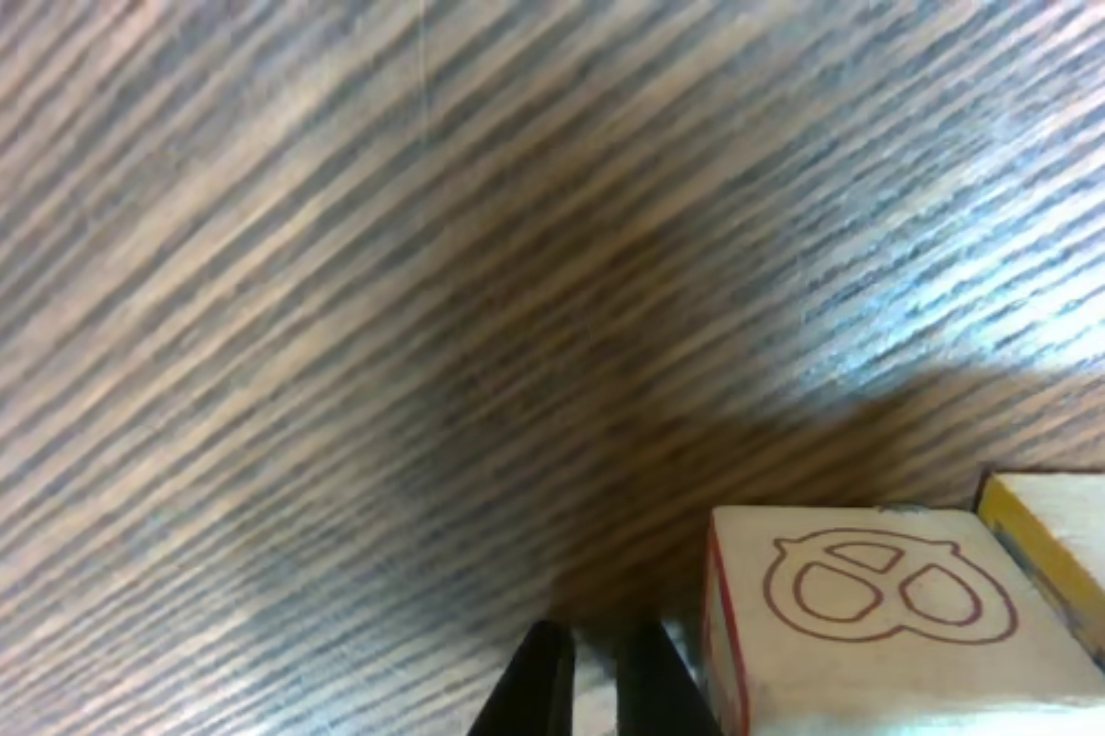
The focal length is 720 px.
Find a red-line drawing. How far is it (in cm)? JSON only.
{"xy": [884, 557], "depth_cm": 7.5}
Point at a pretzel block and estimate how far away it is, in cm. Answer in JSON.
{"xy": [904, 679], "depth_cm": 6.1}
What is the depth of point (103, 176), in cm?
7.5
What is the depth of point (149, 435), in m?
0.088
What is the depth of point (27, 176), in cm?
7.6
